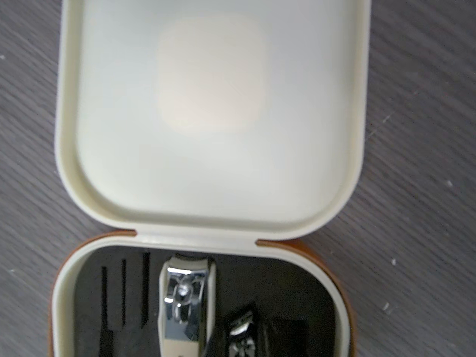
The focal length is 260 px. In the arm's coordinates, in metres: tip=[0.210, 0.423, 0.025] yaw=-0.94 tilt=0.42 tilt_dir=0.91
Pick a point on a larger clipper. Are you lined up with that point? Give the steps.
Larger clipper: at (181, 317)
Spot straight below the gripper: (253, 336)
Offset right in the image ≈ -0.025 m
Offset up in the image ≈ 0.008 m
Image right, in the arm's axes = (cos(yaw), sin(yaw)) = (cos(-0.94), sin(-0.94)) = (0.590, -0.808)
Image up, in the arm's axes = (-sin(yaw), cos(yaw)) = (0.808, 0.590)
Move = offset right * image right + offset up * image up = -0.025 * (0.590, -0.808) + 0.008 * (0.808, 0.590) = (-0.008, 0.025) m
Target = tip + move = (0.210, 0.423) + (-0.008, 0.025) = (0.202, 0.448) m
Length of the move = sqrt((-0.008)^2 + 0.025^2) = 0.026 m
Lined up (within 0.02 m)? 0.026 >= 0.02, so no
